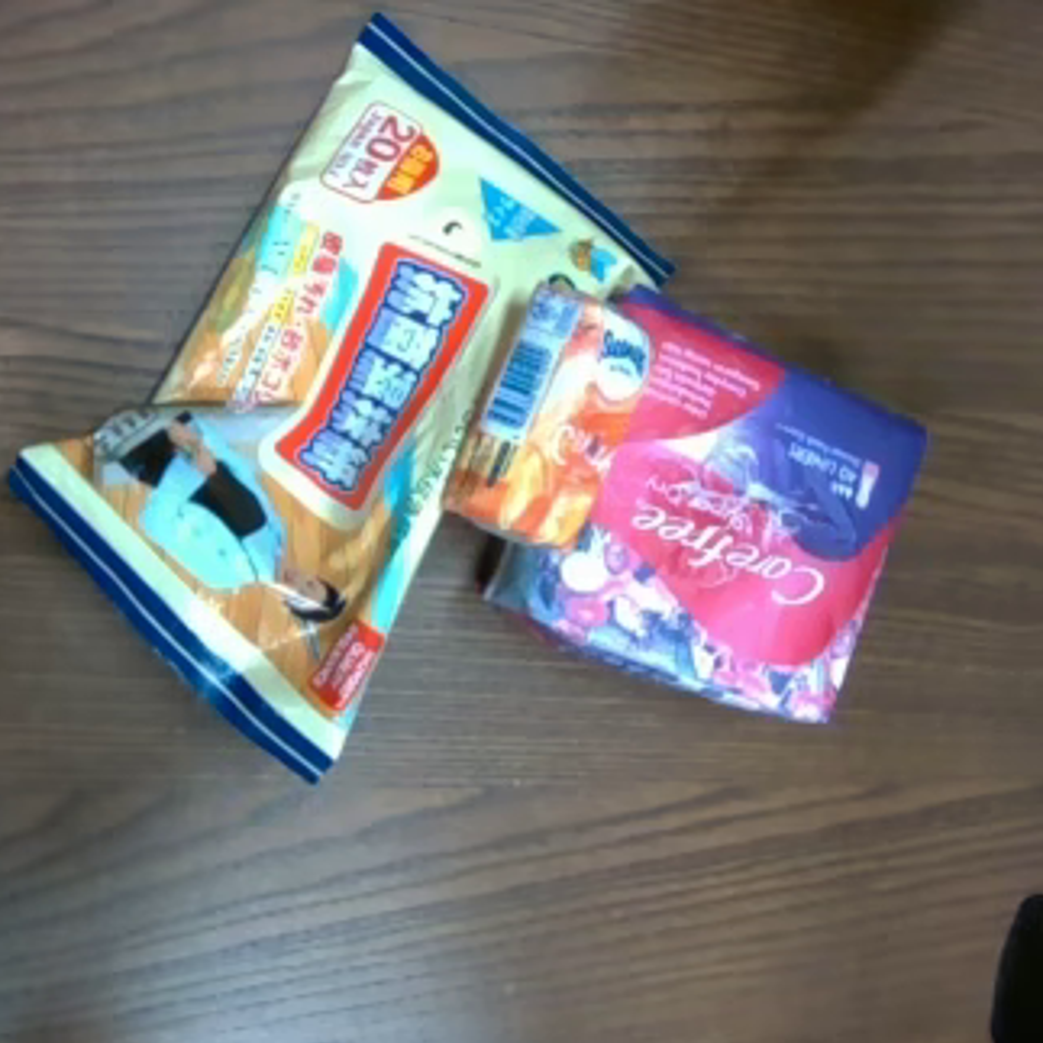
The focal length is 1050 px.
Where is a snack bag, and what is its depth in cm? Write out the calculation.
Pixel: (240, 505)
Endpoints: (151, 640), (542, 155)
Size in pixels = sqrt((542 - 151)**2 + (640 - 155)**2) = 623 px
Actual size ~ 21.6 cm
Distance = focal length * actual size / size in pixels = 1050 * 21.6 / 623 = 36.4 cm
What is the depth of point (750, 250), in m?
0.416
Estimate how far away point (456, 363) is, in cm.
33.6
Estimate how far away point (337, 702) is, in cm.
33.0
